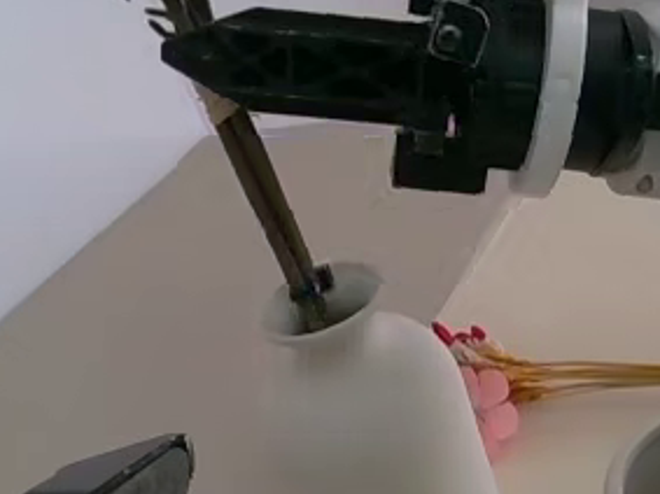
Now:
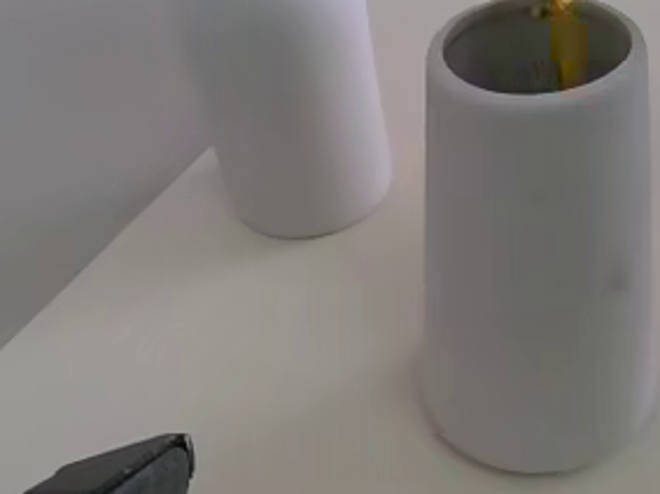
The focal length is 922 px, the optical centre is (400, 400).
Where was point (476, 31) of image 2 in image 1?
[648, 453]
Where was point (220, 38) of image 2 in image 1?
[322, 454]
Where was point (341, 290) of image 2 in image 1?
out of view
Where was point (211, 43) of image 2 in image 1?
[313, 460]
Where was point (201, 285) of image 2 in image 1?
out of view
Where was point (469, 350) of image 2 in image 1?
out of view
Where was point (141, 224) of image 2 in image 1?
out of view
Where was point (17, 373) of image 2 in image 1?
out of view
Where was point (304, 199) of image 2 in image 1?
out of view
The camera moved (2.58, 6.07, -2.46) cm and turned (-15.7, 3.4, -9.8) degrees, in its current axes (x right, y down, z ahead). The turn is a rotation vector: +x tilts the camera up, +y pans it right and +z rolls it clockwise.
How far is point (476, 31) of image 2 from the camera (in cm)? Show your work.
Match in image 1: (648, 453)
Lens distortion: small
Corrected for the turn = (648, 453) rotated by (15.7, -3.4, 9.8) degrees = (603, 237)
Parallax in y = 237 - 31 = 206 px
Pixels from centre = 237 - 400 = -163 px
Depth = (focal length × move down - pixels from centre × move ahead) / parallax = (922 × 6.07 - (-163) × (-2.46)) / 206 = (5596.54 - 400.98) / 206 = 5195.56 / 206 = 25.2 cm
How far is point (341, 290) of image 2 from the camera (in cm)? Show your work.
Match in image 1: out of view, so can't triangulate
Estimated depth ≈ 38.5 cm
